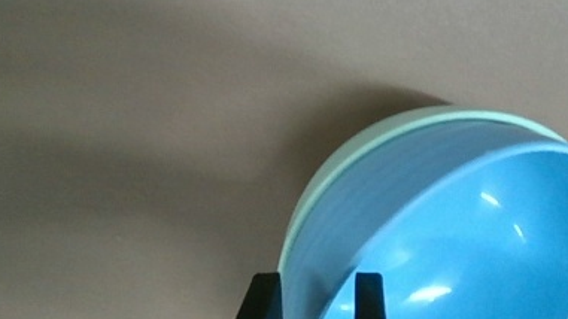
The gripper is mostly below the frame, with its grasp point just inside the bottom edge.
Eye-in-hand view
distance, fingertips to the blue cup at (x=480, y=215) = 4 inches.
